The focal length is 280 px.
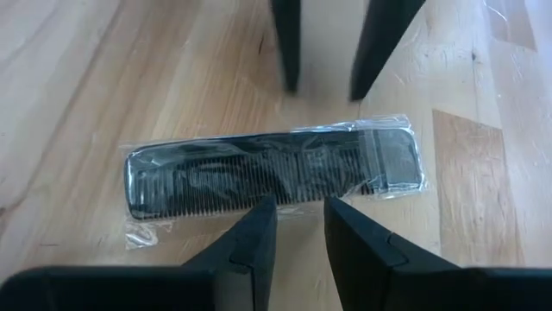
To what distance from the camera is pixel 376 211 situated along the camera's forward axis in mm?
122

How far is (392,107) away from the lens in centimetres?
14.4

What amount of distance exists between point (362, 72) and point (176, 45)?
0.274 feet

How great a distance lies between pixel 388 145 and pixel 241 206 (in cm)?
7.7

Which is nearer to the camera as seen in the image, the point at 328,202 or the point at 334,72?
the point at 328,202

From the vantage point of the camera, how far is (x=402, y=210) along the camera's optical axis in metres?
0.13

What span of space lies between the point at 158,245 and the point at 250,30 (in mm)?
106

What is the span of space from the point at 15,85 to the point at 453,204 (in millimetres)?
192

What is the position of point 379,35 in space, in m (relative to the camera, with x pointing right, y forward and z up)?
(0.040, 0.108, 0.048)

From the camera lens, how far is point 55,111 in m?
0.10

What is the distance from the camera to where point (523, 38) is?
19.2 centimetres

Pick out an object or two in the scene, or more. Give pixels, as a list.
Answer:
- clear plastic wrapper [276, 173]

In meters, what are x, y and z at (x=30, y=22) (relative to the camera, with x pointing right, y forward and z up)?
(-0.101, 0.113, 0.056)

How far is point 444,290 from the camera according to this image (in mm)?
42

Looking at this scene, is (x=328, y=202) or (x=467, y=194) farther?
(x=467, y=194)

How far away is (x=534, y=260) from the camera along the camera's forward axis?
0.13m

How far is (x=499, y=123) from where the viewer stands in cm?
15.9

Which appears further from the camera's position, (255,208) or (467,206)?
(467,206)
